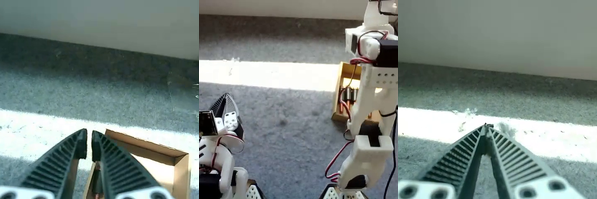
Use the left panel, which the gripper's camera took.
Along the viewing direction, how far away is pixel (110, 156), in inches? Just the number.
3.9
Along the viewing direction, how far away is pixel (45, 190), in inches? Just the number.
3.1
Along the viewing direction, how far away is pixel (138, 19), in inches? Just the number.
14.2
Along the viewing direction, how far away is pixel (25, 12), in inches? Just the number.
15.0
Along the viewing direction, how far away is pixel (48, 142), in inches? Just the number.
13.7
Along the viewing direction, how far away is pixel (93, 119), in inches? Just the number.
14.6
